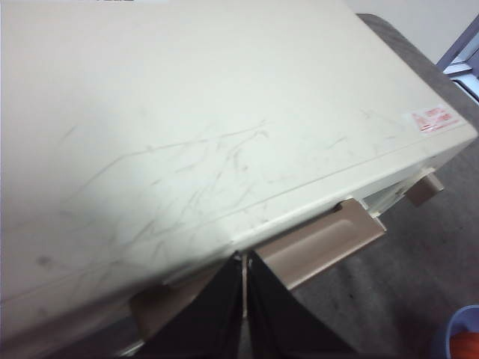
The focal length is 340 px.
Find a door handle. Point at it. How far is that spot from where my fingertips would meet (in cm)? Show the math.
Where the fingertips would meet: pixel (244, 248), depth: about 13.3 cm
Door handle: pixel (322, 242), depth: about 17.4 cm
Ahead = object depth - fingertip depth = 17.4 - 13.3 = 4.1 cm
Right of the fingertips: about 3.9 cm
Down from the fingertips: about 0.5 cm
Distance = sqrt(ahead^2 + right^2 + down^2) = sqrt(4.1^2 + 3.9^2 + 0.5^2) = 5.7 cm
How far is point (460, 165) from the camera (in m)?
0.62
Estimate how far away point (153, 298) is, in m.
0.13
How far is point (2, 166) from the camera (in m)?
0.14
